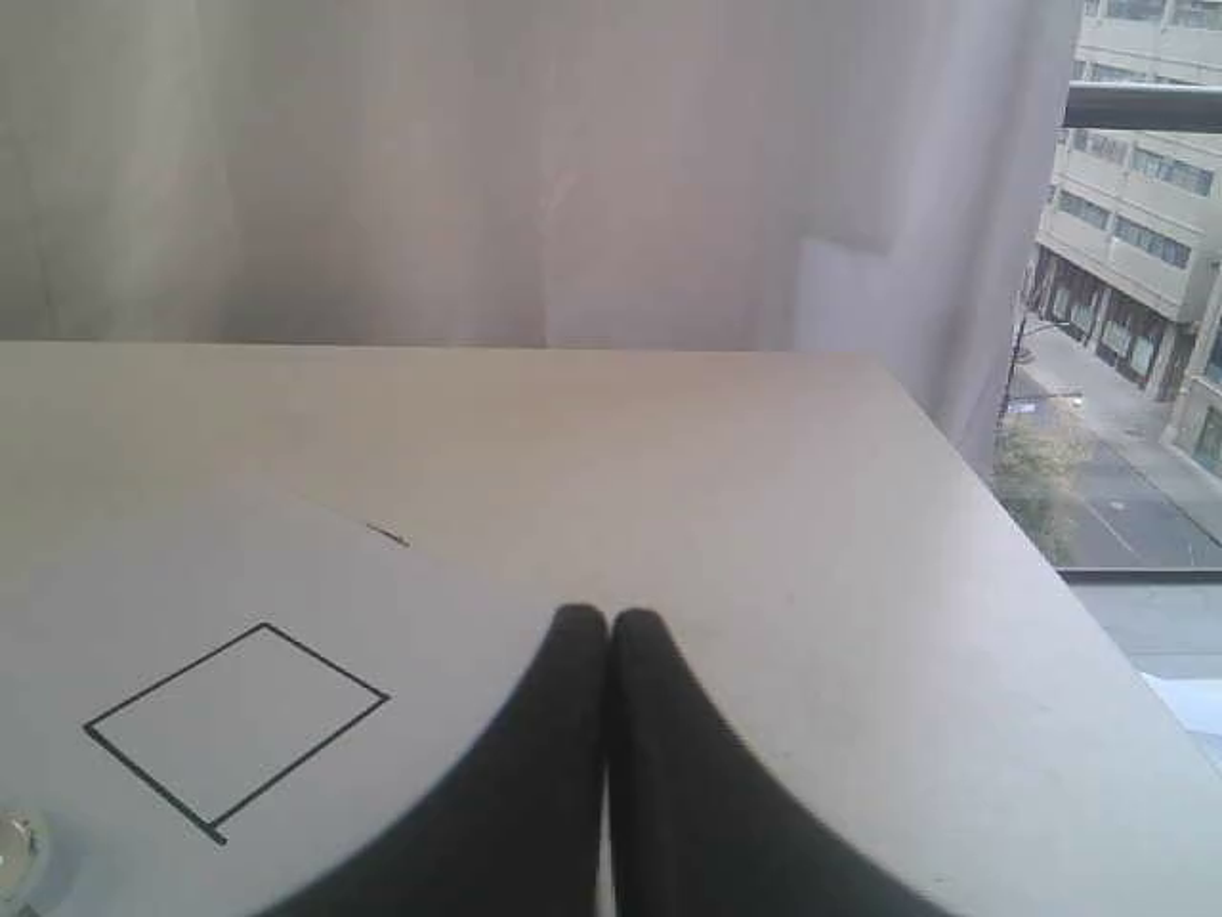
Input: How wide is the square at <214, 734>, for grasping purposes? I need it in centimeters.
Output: 8.3 cm
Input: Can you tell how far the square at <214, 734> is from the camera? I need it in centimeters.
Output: 37.2 cm
